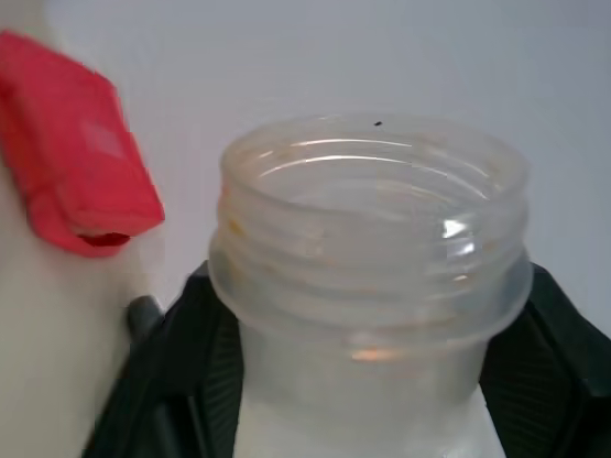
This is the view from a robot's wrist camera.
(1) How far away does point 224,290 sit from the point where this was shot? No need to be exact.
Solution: 7cm
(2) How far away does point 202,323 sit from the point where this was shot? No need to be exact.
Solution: 6cm
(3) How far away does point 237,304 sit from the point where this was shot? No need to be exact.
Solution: 7cm
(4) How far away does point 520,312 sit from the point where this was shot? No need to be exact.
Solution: 7cm
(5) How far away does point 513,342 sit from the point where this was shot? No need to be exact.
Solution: 7cm
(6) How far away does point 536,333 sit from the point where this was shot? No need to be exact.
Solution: 7cm
